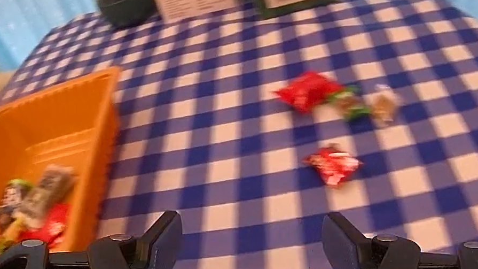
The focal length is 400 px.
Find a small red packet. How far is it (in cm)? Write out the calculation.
Position in the image: (332, 164)
Endpoints: (319, 176), (346, 151)
Apparent span = √((346 - 319)² + (176 - 151)²) = 37 px
Real span ≈ 3.2 cm
Depth = focal length × real span / apparent span = 400 × 3.2 / 37 = 34.6 cm
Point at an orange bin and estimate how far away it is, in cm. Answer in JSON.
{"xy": [51, 129], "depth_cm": 49.7}
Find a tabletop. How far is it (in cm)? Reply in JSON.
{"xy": [456, 86], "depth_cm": 38.1}
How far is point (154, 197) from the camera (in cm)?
38.5
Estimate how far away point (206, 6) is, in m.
0.662
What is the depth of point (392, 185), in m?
0.321
